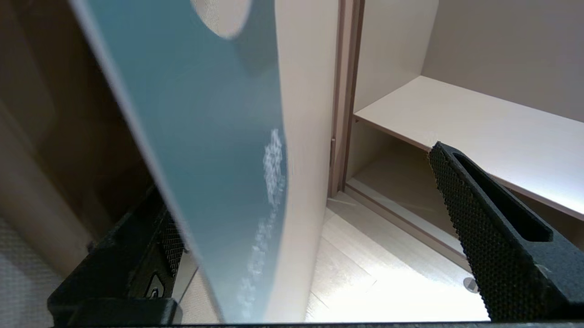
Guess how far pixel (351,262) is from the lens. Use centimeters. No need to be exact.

108 cm.

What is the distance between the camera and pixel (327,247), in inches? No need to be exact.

44 in.

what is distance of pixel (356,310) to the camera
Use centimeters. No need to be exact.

96 cm.

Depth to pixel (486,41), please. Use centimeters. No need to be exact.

104 cm.

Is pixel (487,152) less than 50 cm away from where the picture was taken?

No.

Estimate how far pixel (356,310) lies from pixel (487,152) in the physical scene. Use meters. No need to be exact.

0.64 m.

